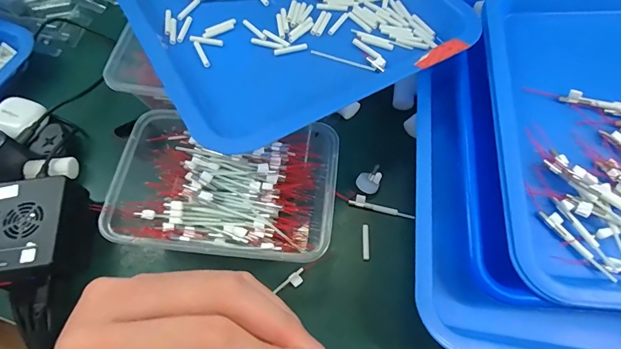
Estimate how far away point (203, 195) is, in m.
0.292
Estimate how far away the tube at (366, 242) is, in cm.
33.1
